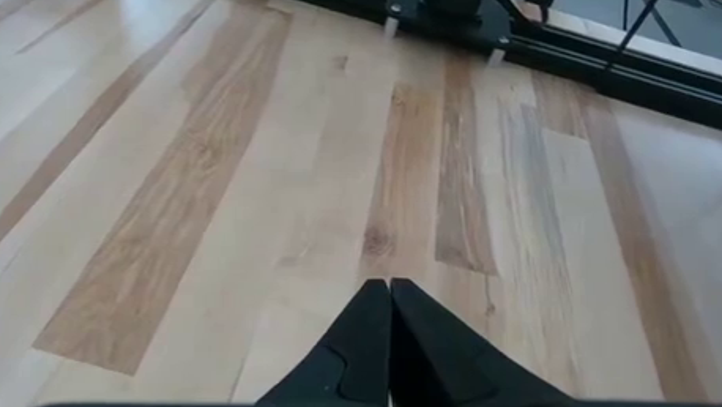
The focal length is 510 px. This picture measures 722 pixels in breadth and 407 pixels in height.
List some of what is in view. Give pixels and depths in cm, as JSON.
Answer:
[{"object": "table", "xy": [350, 232], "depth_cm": 30.6}]

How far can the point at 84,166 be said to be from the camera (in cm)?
29.1

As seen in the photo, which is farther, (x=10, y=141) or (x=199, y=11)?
(x=199, y=11)

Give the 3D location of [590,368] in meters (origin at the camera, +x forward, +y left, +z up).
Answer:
(0.280, -0.124, -0.089)

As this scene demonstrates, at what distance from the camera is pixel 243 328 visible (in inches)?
9.63

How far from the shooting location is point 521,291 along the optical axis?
1.009ft

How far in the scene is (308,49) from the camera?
1.464ft

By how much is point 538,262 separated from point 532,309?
0.04 metres

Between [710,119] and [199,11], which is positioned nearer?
[199,11]

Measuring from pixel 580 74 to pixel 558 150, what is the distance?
0.450 ft

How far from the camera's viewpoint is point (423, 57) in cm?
48.3

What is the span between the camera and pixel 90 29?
39.2cm

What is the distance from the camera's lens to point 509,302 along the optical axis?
299mm

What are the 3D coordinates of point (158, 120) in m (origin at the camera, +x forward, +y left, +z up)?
(0.335, 0.136, 0.055)

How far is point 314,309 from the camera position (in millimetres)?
262

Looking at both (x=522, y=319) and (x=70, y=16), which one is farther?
(x=70, y=16)

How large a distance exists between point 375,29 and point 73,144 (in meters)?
0.31

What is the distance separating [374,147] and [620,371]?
20.7 cm
